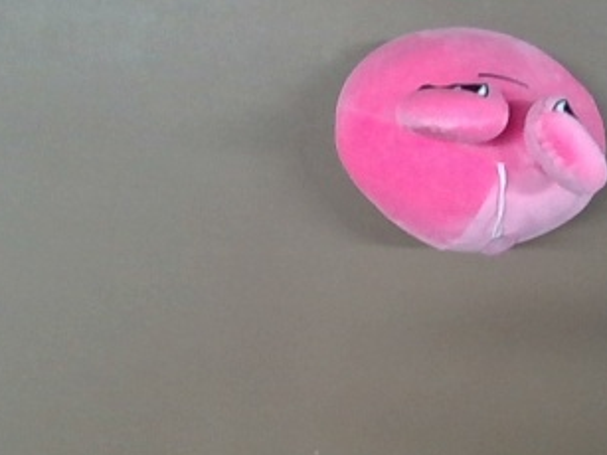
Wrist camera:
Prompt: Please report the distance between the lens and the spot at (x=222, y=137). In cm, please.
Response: 61.1 centimeters

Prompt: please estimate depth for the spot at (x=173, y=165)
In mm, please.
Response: 621 millimeters

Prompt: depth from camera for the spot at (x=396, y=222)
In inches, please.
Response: 20.6 inches

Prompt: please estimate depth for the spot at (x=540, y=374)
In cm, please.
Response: 61.0 centimeters

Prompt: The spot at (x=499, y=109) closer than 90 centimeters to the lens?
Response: yes

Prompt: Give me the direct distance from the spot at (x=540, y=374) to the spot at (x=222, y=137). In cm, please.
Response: 32.0 centimeters

